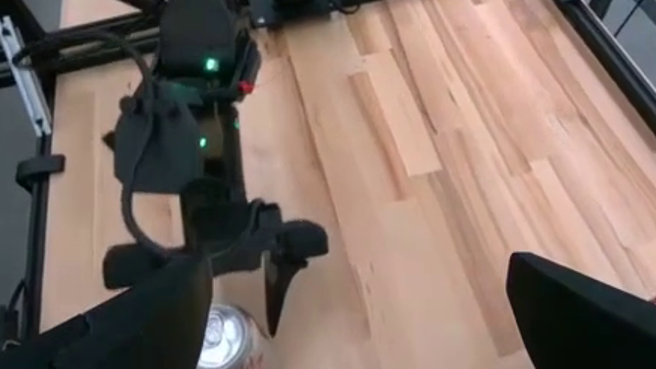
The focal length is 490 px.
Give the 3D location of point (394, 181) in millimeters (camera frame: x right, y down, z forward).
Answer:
(77, -3, 567)

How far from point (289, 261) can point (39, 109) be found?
441 millimetres

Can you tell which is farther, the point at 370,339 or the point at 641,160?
the point at 641,160

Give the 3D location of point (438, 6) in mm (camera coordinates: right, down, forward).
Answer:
(162, -260, 718)

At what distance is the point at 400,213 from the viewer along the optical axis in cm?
54.5

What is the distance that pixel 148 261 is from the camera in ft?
1.24

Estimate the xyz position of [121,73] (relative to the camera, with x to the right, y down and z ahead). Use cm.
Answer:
(-29.6, -15.9, 69.1)

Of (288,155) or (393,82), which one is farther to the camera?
(393,82)

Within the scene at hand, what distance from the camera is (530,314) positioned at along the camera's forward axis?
99 millimetres

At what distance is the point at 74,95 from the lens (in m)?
0.67

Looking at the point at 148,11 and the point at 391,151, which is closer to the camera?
the point at 391,151

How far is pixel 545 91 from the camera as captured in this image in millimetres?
623

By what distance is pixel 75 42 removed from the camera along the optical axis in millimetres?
704

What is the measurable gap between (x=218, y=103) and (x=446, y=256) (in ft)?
0.94

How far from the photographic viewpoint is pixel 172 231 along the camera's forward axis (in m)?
0.55

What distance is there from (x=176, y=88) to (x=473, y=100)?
413 mm

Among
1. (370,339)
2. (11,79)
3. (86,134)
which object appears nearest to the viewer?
(370,339)

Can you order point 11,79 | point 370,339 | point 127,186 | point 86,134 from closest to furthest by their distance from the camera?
point 127,186 < point 370,339 < point 86,134 < point 11,79

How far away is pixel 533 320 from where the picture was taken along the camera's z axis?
0.10 meters

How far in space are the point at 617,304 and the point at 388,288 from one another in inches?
16.96

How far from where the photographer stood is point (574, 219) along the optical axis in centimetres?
52.7

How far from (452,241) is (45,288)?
444 mm
